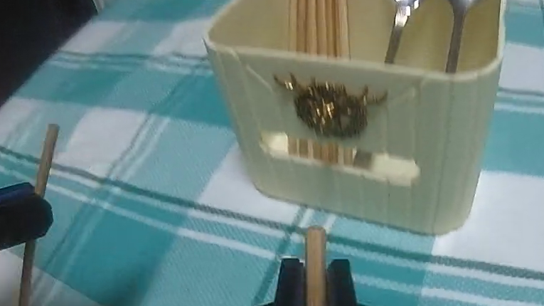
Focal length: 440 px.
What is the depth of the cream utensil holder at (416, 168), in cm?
22.7
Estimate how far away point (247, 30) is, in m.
0.271
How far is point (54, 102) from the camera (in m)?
0.432
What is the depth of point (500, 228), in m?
0.260
